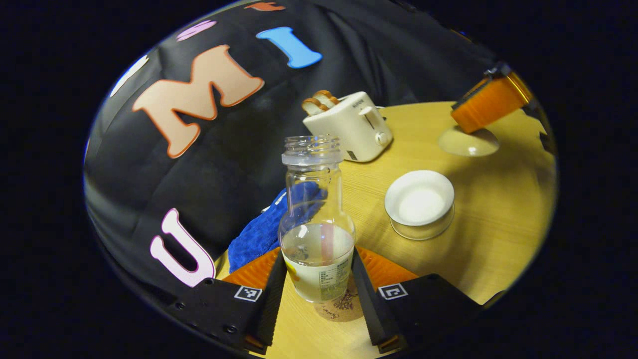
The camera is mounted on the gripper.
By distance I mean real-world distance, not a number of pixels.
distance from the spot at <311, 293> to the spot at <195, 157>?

451 mm

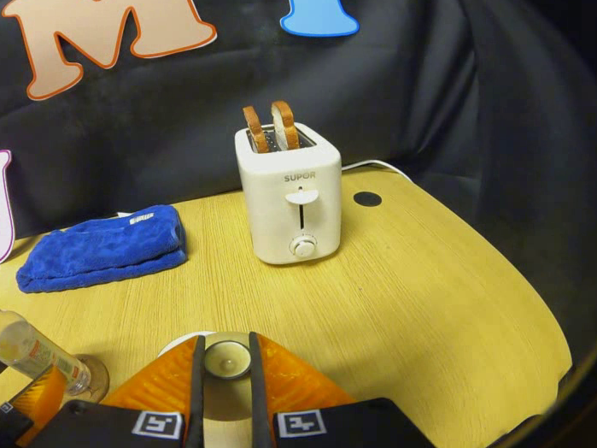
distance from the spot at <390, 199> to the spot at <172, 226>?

417 mm

